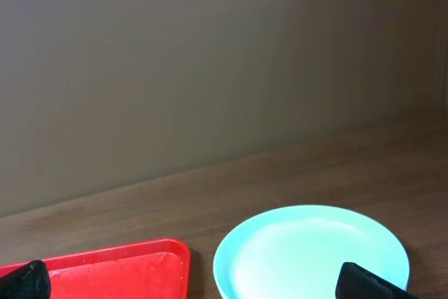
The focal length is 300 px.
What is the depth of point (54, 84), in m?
0.577
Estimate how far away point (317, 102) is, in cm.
60.9
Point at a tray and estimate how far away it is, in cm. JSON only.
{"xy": [118, 283], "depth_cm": 37.9}
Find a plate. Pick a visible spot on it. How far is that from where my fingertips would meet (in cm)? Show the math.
Where the fingertips would meet: pixel (192, 275), depth ≈ 9.5 cm
Plate: pixel (283, 253), depth ≈ 34.8 cm
Forward = object depth - fingertip depth = 34.8 - 9.5 = 25.3 cm
Right of the fingertips ≈ 10.5 cm
Down from the fingertips ≈ 6.7 cm
Straight-line distance = √(forward² + right² + down²) = √(25.3² + 10.5² + 6.7²) = 28.2 cm
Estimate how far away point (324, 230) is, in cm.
36.1
